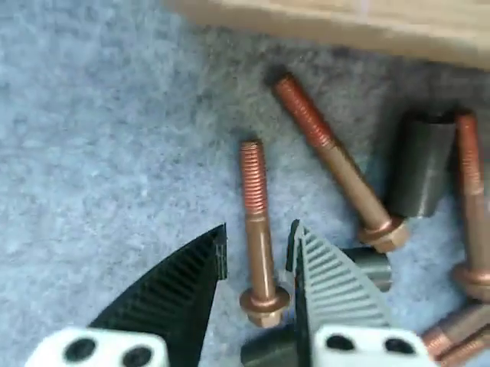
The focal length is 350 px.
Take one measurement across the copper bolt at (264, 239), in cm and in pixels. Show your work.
Physical span ≈ 6.2 cm
Edge pixels: (264, 162), (264, 327)
Span in pixels = 327 - 162 = 165 px
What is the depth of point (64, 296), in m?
0.143
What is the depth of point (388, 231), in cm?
11.9
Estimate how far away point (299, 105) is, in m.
0.111
